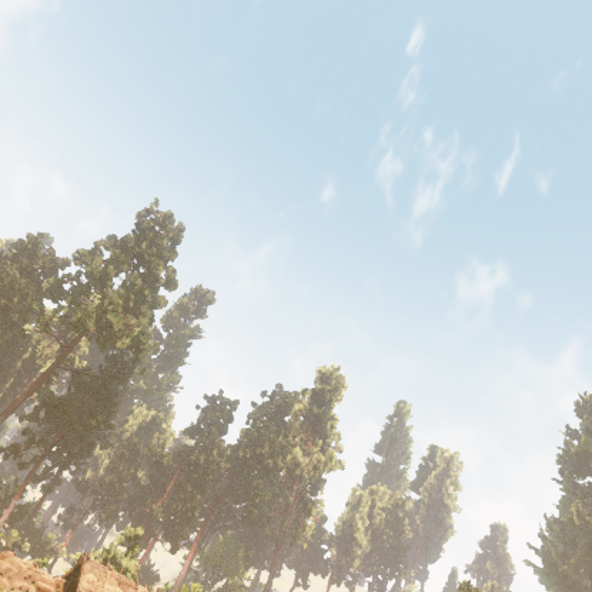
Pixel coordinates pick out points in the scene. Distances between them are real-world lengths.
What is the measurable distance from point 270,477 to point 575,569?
52.8m

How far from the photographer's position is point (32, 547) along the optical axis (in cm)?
6569

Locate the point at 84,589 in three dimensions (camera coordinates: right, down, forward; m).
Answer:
(-15.55, 21.44, 33.61)

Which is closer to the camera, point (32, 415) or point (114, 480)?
point (32, 415)

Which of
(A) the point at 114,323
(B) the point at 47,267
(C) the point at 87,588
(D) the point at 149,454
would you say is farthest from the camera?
(D) the point at 149,454

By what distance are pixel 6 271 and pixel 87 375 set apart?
64.4 feet

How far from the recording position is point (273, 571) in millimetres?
79825

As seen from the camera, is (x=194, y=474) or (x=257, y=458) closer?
(x=194, y=474)

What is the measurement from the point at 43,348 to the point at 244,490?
139ft

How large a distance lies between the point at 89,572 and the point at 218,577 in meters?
44.8

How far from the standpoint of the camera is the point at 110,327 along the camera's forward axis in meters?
65.6

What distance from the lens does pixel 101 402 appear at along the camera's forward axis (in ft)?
223

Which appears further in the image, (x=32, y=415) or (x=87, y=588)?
(x=32, y=415)

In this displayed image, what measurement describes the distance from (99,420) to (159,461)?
16.5 meters

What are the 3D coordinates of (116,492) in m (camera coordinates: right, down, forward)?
(-28.99, 31.39, 73.14)

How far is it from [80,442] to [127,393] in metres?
11.8

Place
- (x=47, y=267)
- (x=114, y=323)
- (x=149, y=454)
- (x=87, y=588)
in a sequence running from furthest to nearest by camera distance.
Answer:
(x=149, y=454), (x=47, y=267), (x=114, y=323), (x=87, y=588)

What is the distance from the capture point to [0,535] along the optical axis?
184ft

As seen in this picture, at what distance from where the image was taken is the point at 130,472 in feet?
245

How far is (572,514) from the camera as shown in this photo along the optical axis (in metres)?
82.2

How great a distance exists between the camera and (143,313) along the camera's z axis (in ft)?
232

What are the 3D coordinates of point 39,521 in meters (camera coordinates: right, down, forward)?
(-43.28, 37.68, 76.32)

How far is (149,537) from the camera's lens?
75.3 metres
